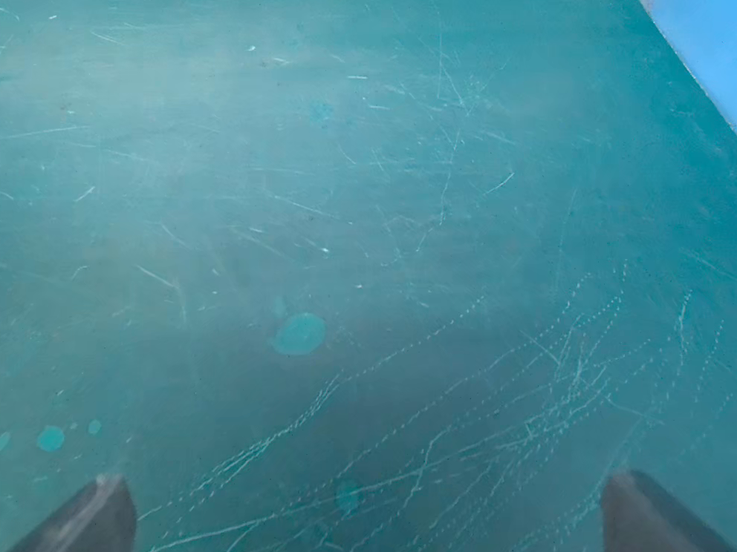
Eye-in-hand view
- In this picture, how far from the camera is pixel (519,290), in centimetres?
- 21.7 centimetres from the camera.
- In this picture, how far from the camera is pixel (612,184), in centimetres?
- 25.3 centimetres from the camera.
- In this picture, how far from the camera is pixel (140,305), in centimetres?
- 19.7 centimetres from the camera.
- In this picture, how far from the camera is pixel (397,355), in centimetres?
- 19.8 centimetres from the camera.
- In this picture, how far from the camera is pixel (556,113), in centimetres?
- 27.7 centimetres from the camera.
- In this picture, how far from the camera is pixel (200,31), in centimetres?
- 28.3 centimetres from the camera.
